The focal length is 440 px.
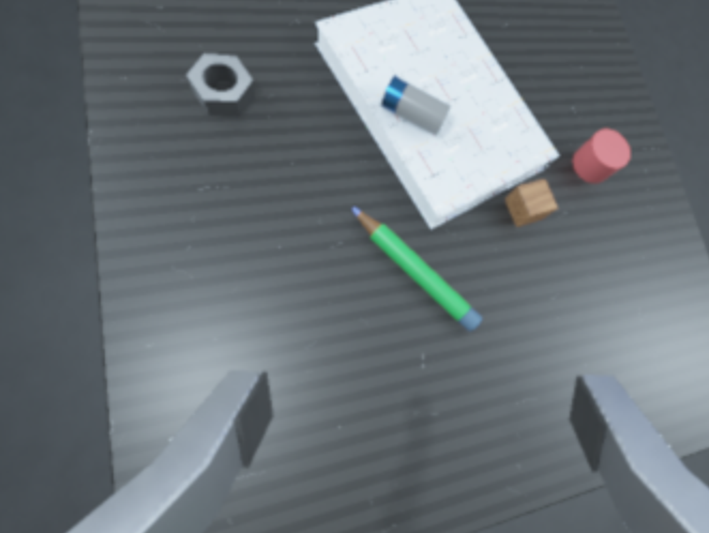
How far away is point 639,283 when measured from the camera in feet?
1.174

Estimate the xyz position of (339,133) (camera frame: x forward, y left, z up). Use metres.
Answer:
(0.371, 0.008, 0.109)

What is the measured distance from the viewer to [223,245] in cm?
33.7

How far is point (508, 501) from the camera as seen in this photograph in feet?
0.988

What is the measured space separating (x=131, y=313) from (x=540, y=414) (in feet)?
0.985

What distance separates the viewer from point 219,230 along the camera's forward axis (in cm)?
34.0

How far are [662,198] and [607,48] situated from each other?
173mm

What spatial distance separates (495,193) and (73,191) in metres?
1.071

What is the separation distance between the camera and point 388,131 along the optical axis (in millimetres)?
349

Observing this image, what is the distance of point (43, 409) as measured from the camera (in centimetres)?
100.1

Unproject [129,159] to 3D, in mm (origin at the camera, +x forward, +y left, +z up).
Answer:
(349, 155, 76)

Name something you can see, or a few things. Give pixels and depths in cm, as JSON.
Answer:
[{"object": "book", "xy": [450, 71], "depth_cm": 37.1}, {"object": "nut", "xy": [221, 73], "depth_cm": 36.5}, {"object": "cube", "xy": [530, 202], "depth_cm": 33.9}, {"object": "cylinder", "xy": [600, 157], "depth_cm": 35.4}, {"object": "battery", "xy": [414, 105], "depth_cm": 33.0}, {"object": "marker", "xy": [420, 272], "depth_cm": 32.9}]

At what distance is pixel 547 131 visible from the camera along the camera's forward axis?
1.287 ft

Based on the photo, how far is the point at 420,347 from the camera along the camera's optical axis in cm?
32.7
